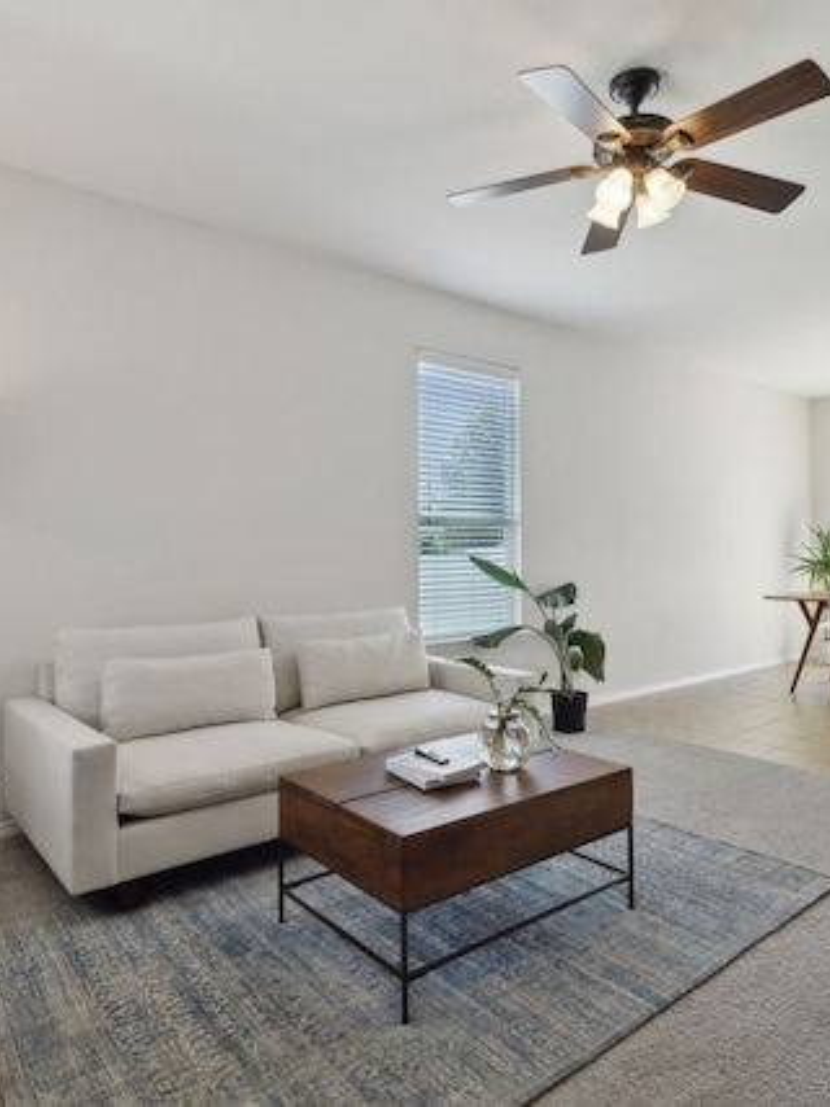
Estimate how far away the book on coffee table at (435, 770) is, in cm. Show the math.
Endpoints: (384, 766), (481, 776)
True size ≈ 29.7 cm
Apparent size = sqrt((481 - 384)^2 + (776 - 766)^2) = 98 px
Focal length ≈ 770 px
Distance = focal length * true size / apparent size = 770 * 29.7 / 98 = 233.4 cm
